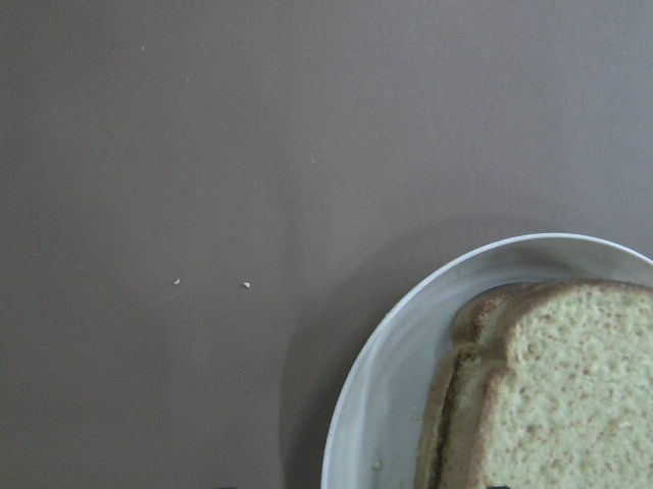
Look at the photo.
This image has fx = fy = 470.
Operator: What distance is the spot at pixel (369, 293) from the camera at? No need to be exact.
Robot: The camera is 21 centimeters from the spot at pixel (369, 293).
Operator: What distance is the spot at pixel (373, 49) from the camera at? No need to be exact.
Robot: The camera is 22 centimeters from the spot at pixel (373, 49).
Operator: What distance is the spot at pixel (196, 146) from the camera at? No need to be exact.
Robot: The camera is 20 centimeters from the spot at pixel (196, 146).
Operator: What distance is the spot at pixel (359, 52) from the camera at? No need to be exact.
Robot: The camera is 22 centimeters from the spot at pixel (359, 52).
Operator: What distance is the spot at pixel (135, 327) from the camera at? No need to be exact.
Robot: The camera is 19 centimeters from the spot at pixel (135, 327).
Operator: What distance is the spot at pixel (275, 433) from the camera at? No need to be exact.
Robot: The camera is 20 centimeters from the spot at pixel (275, 433).
